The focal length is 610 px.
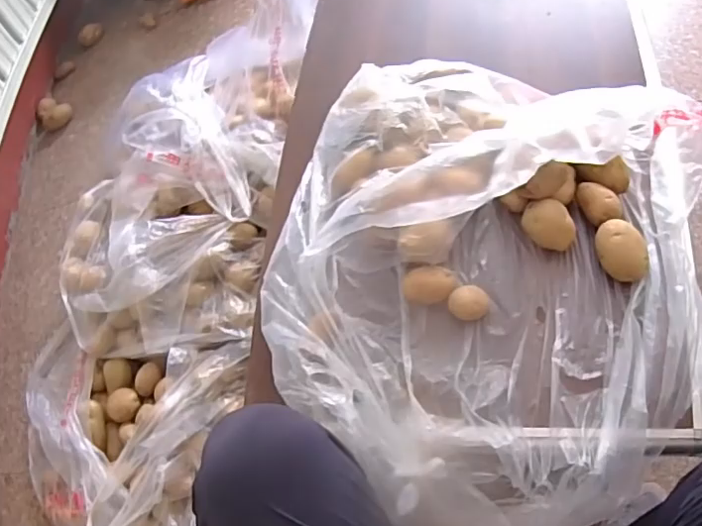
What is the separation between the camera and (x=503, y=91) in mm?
726

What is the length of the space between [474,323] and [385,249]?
0.430 feet

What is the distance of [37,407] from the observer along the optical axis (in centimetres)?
94.1

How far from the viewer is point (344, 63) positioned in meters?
0.88

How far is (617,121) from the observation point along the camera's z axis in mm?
578

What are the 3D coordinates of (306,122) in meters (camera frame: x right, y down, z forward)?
(-0.064, -0.199, 0.842)

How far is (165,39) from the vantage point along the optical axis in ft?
4.62

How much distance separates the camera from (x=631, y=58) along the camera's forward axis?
82.1 cm

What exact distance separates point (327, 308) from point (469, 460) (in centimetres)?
22.5

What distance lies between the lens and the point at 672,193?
2.230ft

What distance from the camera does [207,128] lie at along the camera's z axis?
39.78 inches

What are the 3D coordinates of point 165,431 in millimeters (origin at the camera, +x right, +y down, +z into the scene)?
(-265, 225, 805)

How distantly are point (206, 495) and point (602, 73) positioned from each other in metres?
0.74

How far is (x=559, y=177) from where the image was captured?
67.2cm

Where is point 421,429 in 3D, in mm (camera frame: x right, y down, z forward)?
(73, 172, 613)
